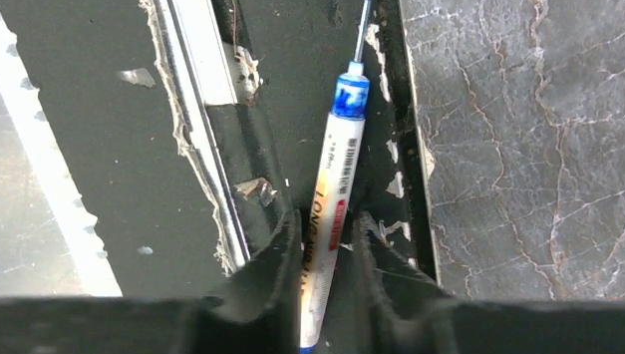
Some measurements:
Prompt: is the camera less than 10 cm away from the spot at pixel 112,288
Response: nope

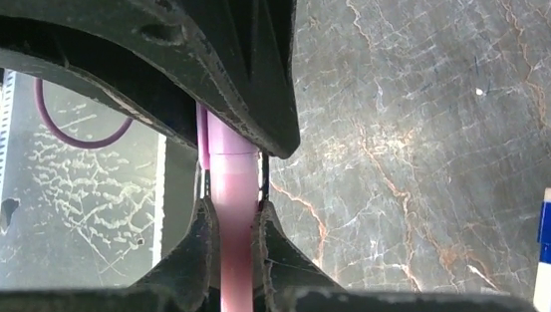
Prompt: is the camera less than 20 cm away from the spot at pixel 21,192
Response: nope

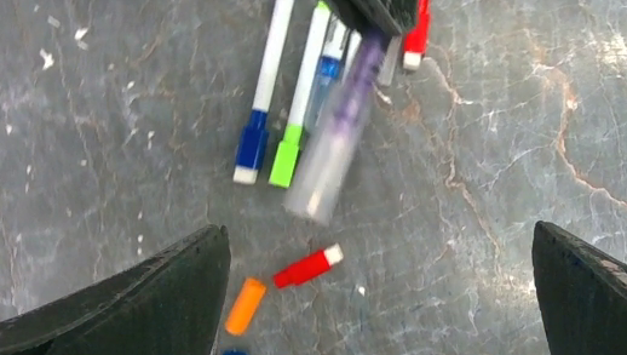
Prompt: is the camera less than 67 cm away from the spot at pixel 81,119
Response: yep

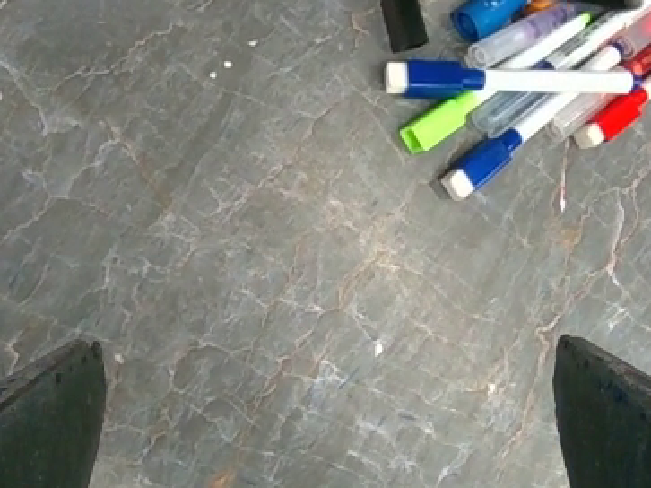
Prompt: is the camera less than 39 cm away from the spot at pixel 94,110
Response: yep

